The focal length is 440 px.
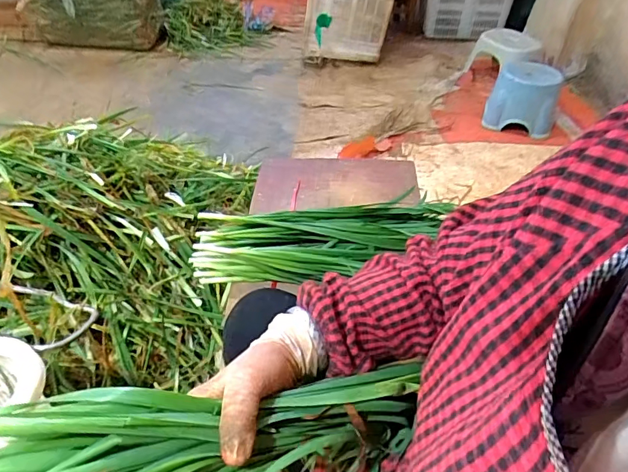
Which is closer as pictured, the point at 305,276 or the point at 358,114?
the point at 305,276

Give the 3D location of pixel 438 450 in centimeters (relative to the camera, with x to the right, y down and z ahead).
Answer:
(7.5, 12.8, 26.7)

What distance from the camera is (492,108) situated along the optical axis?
1.741m

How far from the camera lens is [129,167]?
0.941 metres

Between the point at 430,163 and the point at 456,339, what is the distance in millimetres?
1415

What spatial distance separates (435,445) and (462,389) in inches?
1.50

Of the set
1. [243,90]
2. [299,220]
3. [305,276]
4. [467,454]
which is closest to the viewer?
[467,454]

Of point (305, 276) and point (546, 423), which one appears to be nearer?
point (546, 423)

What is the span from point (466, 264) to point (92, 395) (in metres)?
0.280

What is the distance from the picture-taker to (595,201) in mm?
229

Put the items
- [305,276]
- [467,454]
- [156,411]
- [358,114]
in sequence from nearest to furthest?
[467,454] < [156,411] < [305,276] < [358,114]

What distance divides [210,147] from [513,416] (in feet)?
5.431

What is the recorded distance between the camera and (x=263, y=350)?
36.0 cm

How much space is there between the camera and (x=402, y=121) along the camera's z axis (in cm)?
189.0

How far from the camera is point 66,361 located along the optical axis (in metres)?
0.782

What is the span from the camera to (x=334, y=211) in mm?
796

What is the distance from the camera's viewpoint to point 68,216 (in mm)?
821

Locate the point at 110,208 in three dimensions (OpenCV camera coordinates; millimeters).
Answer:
(-394, -54, 861)

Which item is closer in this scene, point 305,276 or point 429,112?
point 305,276

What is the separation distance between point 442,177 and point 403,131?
38.0 cm

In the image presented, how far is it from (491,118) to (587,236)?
1690mm

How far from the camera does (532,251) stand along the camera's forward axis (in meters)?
0.249

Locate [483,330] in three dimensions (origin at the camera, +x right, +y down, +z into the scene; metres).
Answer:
(0.103, 0.057, 0.270)
